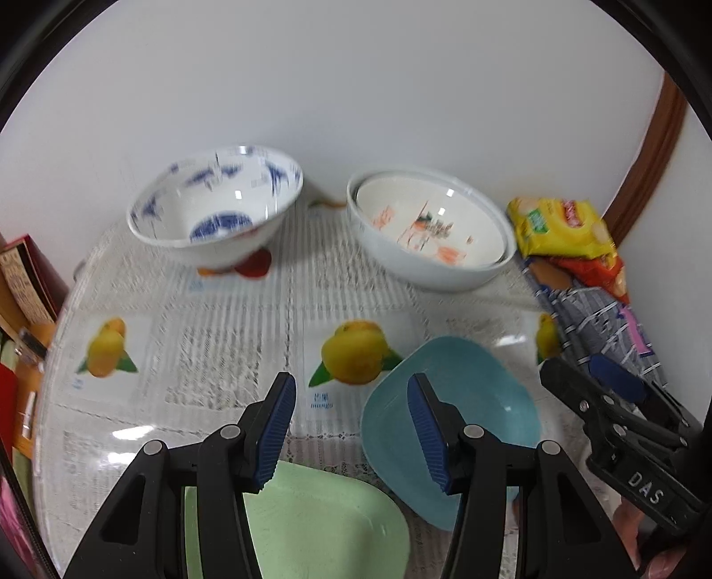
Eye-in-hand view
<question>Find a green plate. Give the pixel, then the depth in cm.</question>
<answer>(321, 526), 13.9 cm</answer>
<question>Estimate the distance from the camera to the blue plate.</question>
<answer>21.4 cm.</answer>
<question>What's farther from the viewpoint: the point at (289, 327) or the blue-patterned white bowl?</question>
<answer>The blue-patterned white bowl.</answer>
